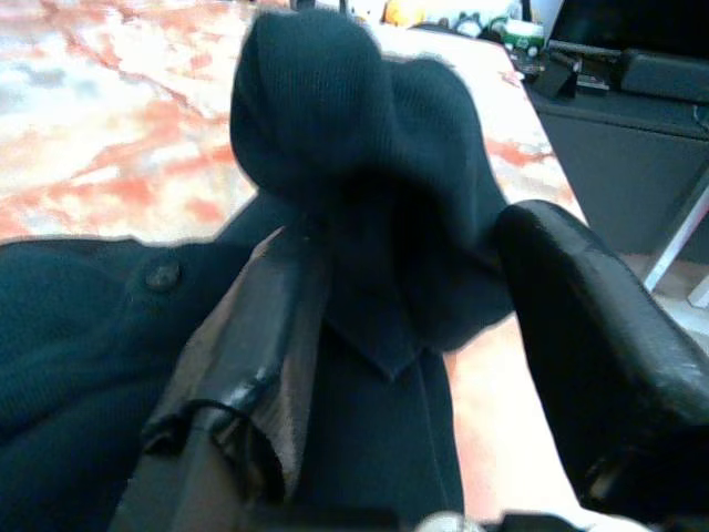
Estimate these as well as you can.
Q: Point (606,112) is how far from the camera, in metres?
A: 0.906 meters
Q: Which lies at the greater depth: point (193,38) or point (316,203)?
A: point (193,38)
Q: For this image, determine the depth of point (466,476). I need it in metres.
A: 0.152 meters
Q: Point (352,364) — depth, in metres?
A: 0.125 meters
